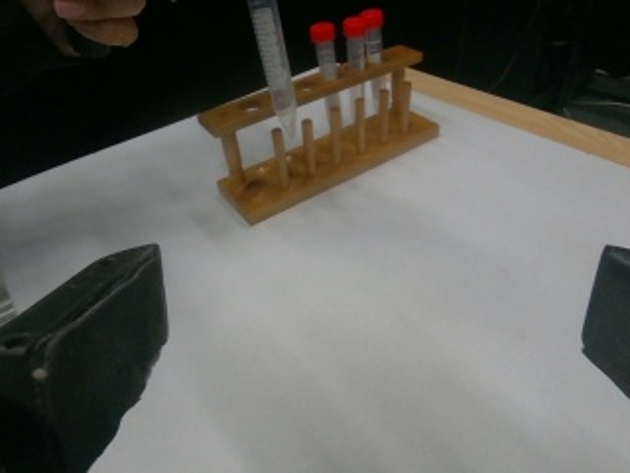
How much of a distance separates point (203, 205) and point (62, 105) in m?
0.782

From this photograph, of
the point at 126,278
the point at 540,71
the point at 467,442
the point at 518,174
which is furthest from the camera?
the point at 540,71

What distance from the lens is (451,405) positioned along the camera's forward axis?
0.248 metres

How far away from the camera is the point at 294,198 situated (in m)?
0.398

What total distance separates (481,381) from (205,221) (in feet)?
0.873

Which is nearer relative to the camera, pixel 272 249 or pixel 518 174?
pixel 272 249

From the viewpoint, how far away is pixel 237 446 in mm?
242

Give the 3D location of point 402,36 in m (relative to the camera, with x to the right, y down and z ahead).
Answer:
(0.302, -0.687, 1.456)

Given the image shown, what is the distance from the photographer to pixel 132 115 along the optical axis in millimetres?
1057

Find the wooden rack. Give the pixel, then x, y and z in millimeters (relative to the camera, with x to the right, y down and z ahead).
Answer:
(327, 162), at (13, -73, 424)

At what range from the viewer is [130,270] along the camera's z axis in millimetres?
77

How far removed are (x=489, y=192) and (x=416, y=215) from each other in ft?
0.254

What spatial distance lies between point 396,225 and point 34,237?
329 millimetres

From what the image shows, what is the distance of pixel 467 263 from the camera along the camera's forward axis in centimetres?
33.0

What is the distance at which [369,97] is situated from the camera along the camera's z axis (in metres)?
0.570

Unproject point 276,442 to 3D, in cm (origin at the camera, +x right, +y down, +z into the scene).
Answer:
(-2.1, 11.6, 24.1)

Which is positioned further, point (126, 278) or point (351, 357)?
point (351, 357)

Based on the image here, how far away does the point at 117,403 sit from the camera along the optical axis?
0.239ft
